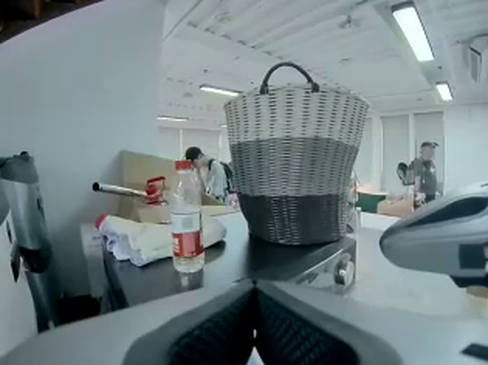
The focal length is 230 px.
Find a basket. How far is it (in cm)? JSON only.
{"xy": [295, 138], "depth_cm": 56.6}
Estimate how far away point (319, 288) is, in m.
0.478
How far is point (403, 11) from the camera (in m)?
1.420
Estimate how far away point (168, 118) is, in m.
4.816
